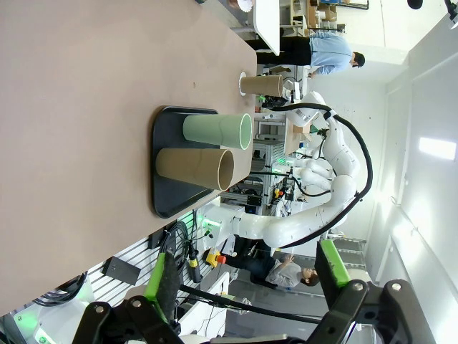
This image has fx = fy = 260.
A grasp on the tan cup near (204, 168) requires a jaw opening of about 3 in.
